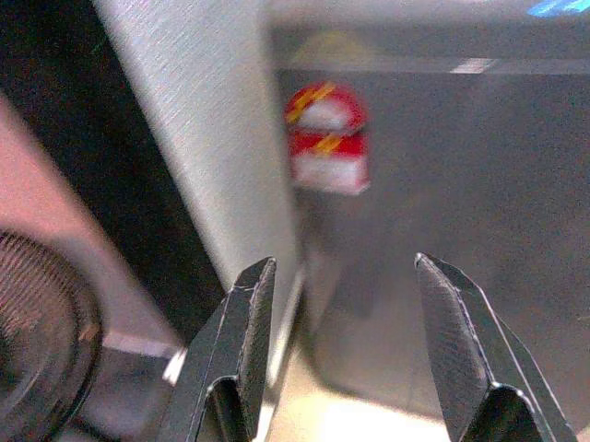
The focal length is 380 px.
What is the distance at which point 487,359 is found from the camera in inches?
2.79

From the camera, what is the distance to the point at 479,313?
0.079m

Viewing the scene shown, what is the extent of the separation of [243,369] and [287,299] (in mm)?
603

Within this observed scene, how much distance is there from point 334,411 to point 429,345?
0.722 m

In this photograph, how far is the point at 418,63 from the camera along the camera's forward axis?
0.278 m

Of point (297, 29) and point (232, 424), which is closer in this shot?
point (232, 424)

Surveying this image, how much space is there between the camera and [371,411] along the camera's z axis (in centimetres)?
72.7

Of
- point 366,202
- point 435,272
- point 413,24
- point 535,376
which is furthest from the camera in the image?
point 366,202

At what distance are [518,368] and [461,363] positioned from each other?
0.012 meters

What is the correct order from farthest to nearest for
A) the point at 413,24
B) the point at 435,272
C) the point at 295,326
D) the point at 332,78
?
1. the point at 295,326
2. the point at 332,78
3. the point at 413,24
4. the point at 435,272

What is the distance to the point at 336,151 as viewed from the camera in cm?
35.2

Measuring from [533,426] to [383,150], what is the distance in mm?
290

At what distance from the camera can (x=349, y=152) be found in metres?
0.347

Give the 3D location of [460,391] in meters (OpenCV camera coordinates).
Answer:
(0.034, 0.036, 0.079)

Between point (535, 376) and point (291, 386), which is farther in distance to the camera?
point (291, 386)

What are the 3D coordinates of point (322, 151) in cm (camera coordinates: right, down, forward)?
(2.3, -6.6, 36.0)

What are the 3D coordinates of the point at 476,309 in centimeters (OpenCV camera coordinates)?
(3.8, 1.9, 7.9)

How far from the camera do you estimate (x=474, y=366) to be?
2.86 inches

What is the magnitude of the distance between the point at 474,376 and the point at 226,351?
48 mm

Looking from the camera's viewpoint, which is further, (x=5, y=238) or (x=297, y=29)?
(x=5, y=238)

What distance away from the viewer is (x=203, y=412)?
6.4 cm

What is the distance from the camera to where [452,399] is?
8.3cm
